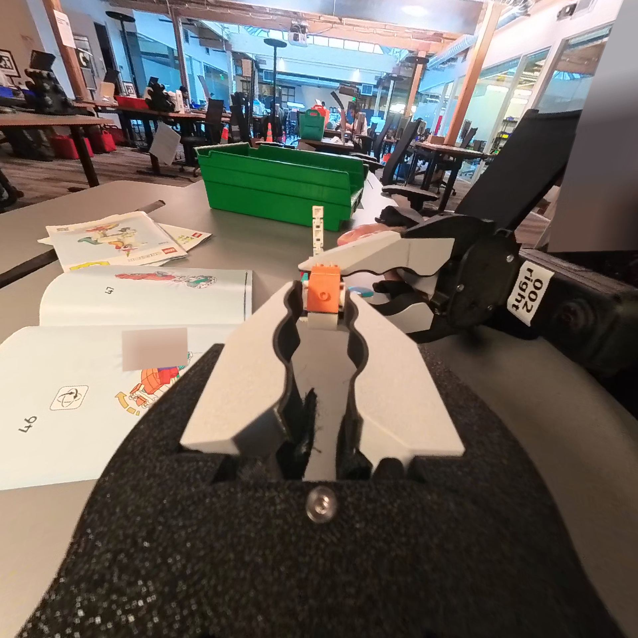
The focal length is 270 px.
The spot at pixel column 474, row 456 appears at a camera distance of 6.2 cm.
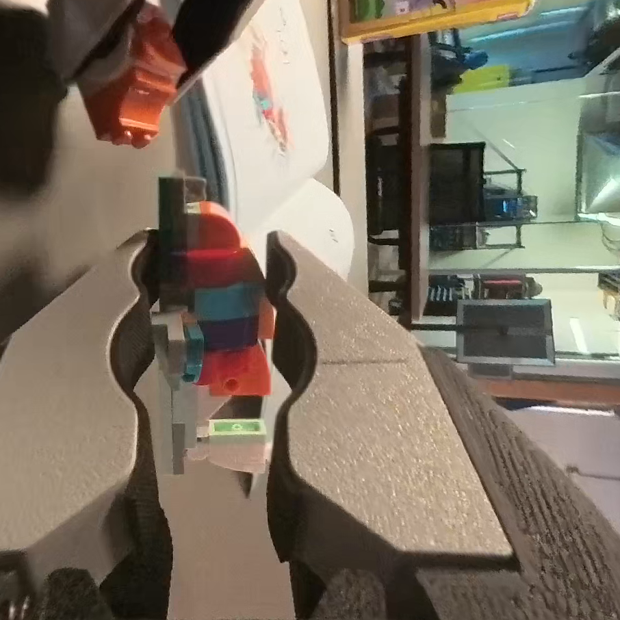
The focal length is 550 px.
The spot at pixel column 211, row 347 appears at a camera distance of 13.1 cm.
